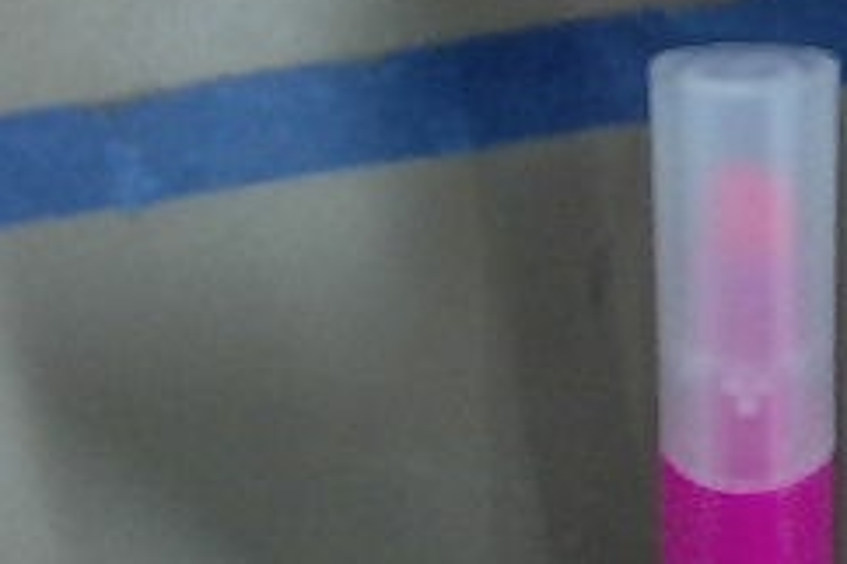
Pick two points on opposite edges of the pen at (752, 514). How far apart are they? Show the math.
Actual span ≈ 1.5 cm
Opposite edges: (663, 514), (831, 514)
Apparent span = 831 − 663 = 168 px
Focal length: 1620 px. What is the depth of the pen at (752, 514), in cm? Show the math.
Distance from the camera = focal length × actual span / apparent span = 1620 × 1.5 / 168 = 14.5 cm
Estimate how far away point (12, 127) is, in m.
0.143
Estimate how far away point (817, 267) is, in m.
0.139
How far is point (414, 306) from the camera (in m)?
0.148
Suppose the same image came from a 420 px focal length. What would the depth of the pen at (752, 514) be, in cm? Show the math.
Distance from the camera = focal length × actual span / apparent span = 420 × 1.5 / 168 = 3.8 cm
